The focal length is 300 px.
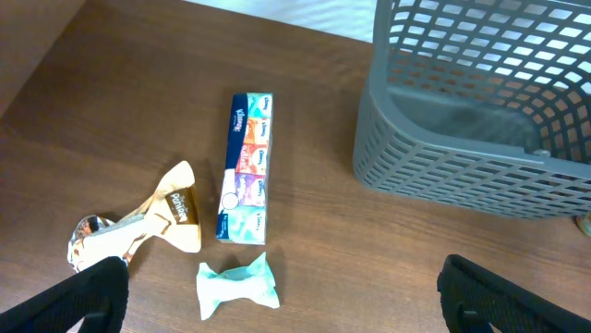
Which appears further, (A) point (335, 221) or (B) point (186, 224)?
(A) point (335, 221)

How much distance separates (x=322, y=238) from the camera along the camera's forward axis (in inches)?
20.33

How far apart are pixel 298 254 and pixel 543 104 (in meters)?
0.536

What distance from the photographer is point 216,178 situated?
0.543m

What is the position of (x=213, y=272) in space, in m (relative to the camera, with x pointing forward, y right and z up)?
(0.446, -0.123, -0.157)

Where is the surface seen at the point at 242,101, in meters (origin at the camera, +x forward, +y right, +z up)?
(0.546, -0.098, 0.119)

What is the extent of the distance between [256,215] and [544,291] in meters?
0.508

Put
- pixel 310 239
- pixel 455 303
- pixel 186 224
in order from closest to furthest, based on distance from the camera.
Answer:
pixel 455 303 < pixel 186 224 < pixel 310 239

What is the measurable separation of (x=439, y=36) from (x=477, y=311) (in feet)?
1.809

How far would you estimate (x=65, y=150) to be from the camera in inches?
21.35

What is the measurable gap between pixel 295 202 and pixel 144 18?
543 mm

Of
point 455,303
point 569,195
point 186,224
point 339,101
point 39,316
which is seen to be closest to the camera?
point 39,316

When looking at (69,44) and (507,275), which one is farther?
(69,44)

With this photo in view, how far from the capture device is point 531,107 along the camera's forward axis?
1.904 feet

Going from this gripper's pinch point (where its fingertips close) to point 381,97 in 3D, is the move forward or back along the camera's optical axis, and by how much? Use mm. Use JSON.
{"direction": "forward", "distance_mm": 200}

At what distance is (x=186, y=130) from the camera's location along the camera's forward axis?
0.575 metres

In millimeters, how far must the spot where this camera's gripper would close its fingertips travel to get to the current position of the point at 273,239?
425

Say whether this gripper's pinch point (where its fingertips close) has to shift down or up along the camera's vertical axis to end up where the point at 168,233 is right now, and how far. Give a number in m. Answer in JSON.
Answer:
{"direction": "down", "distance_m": 0.070}

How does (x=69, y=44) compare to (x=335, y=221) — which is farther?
(x=69, y=44)

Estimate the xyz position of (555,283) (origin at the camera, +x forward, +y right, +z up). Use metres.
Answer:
(0.515, 0.449, -0.202)

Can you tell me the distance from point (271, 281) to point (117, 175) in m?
0.332

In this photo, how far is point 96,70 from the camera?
0.612 meters

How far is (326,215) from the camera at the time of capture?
0.532m

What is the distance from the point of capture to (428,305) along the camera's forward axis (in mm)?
487

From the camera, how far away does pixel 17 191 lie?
508mm

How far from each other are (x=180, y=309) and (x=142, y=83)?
17.26 inches

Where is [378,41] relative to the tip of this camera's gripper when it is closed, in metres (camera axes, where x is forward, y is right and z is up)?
(0.221, 0.087, 0.167)
